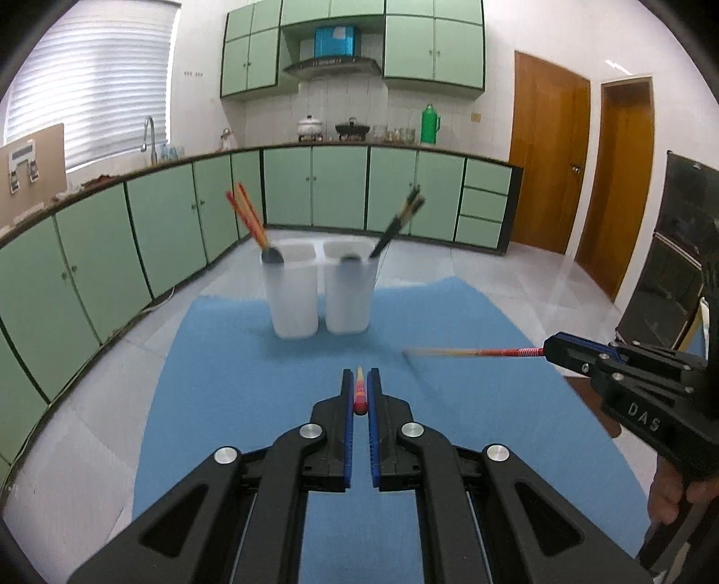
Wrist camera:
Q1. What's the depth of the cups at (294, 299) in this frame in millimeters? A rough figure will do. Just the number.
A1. 343

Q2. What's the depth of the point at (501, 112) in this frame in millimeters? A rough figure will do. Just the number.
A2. 1780

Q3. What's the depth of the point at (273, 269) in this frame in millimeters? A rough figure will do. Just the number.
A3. 311

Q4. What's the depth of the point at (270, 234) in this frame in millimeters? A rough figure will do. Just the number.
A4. 2234

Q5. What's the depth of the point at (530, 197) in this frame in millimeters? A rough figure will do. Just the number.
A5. 2153

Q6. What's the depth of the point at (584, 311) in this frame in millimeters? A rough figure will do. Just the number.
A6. 1426

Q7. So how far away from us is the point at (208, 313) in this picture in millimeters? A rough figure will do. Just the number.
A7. 424

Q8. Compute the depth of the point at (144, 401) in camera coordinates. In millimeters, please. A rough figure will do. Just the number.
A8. 765

